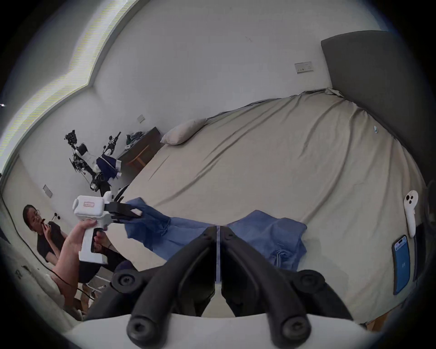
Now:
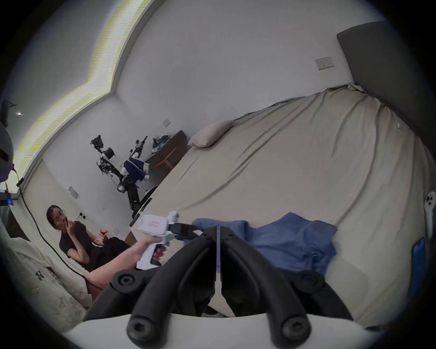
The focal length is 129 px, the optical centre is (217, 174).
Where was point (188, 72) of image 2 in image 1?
[166, 68]
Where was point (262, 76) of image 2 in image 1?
[239, 76]
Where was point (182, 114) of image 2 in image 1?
[157, 110]
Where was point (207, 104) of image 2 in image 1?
[183, 101]
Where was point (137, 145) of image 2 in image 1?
[111, 142]
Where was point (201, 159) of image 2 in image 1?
[172, 156]
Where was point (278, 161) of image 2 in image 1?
[247, 160]
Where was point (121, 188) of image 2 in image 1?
[94, 186]
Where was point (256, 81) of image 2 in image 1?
[233, 81]
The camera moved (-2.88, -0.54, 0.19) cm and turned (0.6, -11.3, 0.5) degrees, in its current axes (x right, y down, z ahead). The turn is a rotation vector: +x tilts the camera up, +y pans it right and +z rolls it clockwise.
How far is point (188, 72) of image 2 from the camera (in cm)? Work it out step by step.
Match in image 1: (166, 68)
Lens distortion: too large to triangulate
Depth by eye ≈ 117.1 cm
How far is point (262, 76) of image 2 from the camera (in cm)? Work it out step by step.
Match in image 1: (239, 76)
Lens distortion: too large to triangulate
Depth by eye ≈ 94.4 cm
